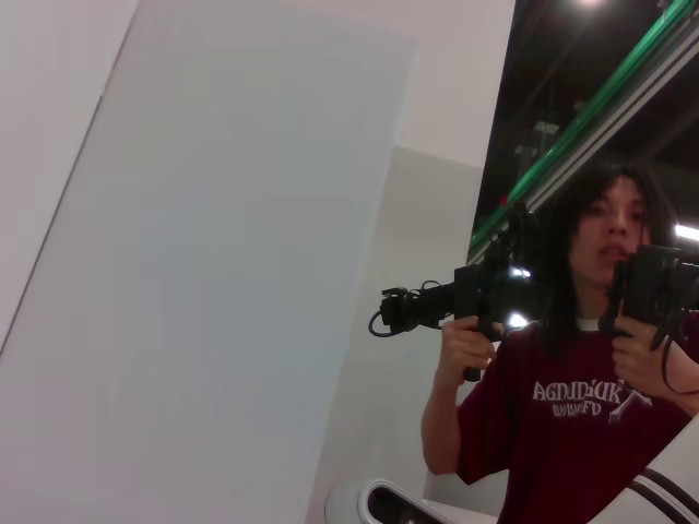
Seen from the camera, the surface at (656, 142) lies further off than the surface at (437, 213) by about 2.30 metres.
The surface at (19, 210) lies at a distance from the surface at (602, 369) of about 0.83 metres.
The surface at (395, 221) appears at a camera distance of 2.05 metres.
The distance between the lens and the surface at (602, 369) is 1.02 metres.
The distance between the lens and the surface at (19, 210) is 0.73 metres.
The camera is separated from the surface at (151, 144) by 0.87 metres.
Measured point to point, the surface at (437, 213) and the surface at (395, 221) are 0.14 metres apart.
The distance from the camera to the surface at (438, 262) is 2.03 metres.
